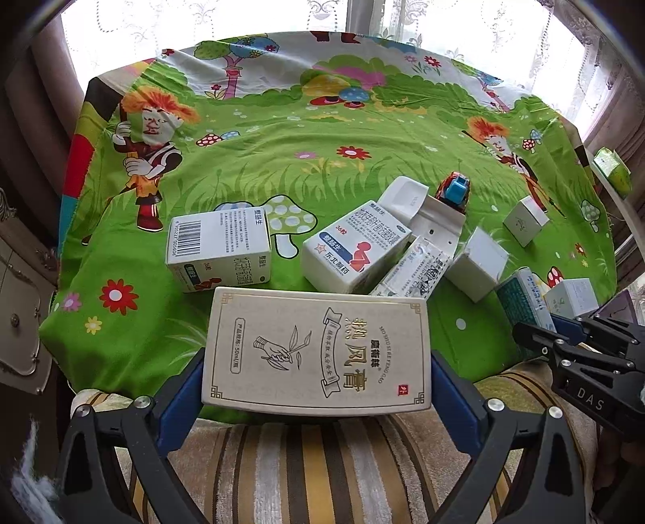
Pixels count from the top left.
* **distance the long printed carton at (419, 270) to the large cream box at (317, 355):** 4.3 in.
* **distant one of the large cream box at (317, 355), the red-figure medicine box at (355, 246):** The red-figure medicine box.
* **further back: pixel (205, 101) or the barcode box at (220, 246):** Pixel (205, 101).
